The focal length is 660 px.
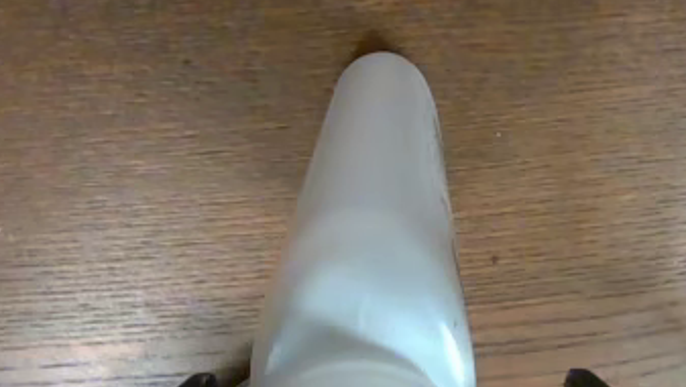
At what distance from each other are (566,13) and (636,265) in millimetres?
78

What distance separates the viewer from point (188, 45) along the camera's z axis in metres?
0.17

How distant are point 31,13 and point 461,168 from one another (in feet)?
0.39

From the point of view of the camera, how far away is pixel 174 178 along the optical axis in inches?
7.55

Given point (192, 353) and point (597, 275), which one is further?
point (192, 353)

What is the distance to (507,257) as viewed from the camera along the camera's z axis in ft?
0.63

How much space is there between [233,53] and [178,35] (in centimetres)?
1.5

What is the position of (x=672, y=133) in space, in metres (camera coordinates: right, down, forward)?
(0.089, -0.016, 0.170)

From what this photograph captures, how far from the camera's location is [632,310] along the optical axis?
0.20 meters

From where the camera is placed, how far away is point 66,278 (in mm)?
211

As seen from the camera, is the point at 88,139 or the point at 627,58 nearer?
the point at 627,58

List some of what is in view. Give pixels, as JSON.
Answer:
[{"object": "white tube", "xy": [361, 263]}]

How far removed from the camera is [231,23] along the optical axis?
0.559ft

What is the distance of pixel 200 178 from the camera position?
0.626 feet

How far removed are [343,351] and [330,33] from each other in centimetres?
9.7

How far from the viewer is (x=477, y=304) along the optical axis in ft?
0.66

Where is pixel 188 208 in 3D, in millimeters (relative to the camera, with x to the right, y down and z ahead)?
(-44, 4, 196)

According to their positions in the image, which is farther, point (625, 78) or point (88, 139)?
point (88, 139)
